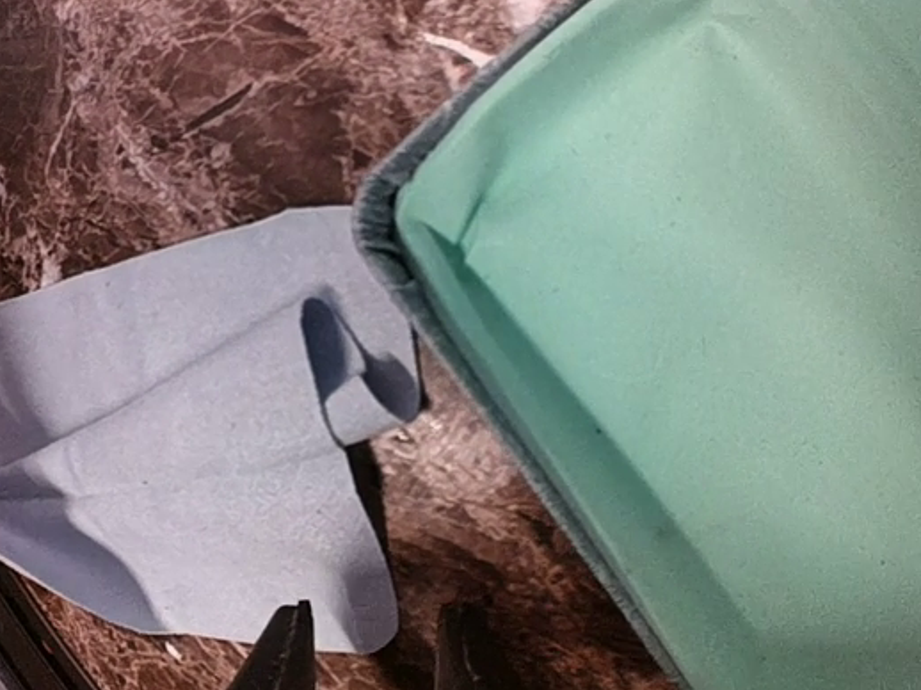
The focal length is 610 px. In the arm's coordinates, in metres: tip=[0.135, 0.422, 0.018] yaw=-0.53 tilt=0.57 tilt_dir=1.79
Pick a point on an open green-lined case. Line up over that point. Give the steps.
Open green-lined case: at (656, 303)
Spot straight below the gripper: (390, 613)
Offset right in the image ≈ 0.041 m
Offset up in the image ≈ 0.055 m
Image right, in the arm's axes = (cos(yaw), sin(yaw)) = (cos(-0.53), sin(-0.53)) = (0.863, -0.506)
Image up, in the arm's axes = (-sin(yaw), cos(yaw)) = (0.506, 0.863)
Move = offset right × image right + offset up × image up = 0.041 × (0.863, -0.506) + 0.055 × (0.506, 0.863) = (0.063, 0.027) m
New position = tip + move = (0.135, 0.422) + (0.063, 0.027) = (0.198, 0.449) m
Distance to move = √(0.063² + 0.027²) = 0.069 m
Already lined up (within 0.02 m)? 0.069 ≥ 0.02, so no
